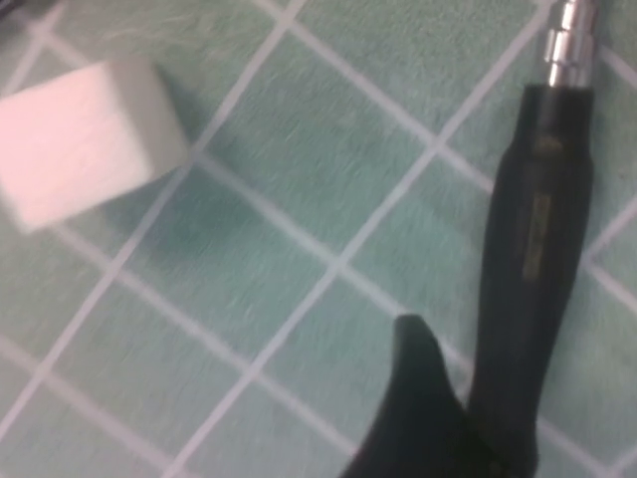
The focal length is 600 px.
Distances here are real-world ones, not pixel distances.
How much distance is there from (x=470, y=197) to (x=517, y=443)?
0.061 m

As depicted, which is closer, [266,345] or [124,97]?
[124,97]

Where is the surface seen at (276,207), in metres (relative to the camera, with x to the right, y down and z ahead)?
(-0.009, -0.010, 0.156)

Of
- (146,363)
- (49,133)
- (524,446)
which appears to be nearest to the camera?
(49,133)

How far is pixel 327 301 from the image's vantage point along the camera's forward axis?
0.528 feet

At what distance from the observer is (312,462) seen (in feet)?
0.577

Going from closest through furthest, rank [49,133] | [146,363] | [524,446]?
[49,133], [524,446], [146,363]

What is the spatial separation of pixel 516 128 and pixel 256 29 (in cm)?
6.6

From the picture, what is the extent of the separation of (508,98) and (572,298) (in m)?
0.054

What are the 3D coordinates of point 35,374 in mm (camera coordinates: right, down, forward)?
(-80, 38, 175)

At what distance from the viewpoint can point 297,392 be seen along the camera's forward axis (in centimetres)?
17.0

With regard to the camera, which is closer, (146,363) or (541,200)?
(541,200)

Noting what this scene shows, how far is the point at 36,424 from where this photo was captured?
180 mm

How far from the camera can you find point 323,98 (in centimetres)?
14.8

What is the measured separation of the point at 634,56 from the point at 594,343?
0.072m

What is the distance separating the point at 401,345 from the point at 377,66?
0.074 meters

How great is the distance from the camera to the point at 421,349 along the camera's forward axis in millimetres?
99

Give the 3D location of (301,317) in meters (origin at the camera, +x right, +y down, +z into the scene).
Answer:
(-0.002, 0.020, 0.163)

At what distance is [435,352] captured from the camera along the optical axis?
0.099 metres

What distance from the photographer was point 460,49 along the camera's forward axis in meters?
0.143

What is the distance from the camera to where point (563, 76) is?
0.131m

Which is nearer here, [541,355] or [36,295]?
[541,355]

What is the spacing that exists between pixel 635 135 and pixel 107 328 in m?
0.145
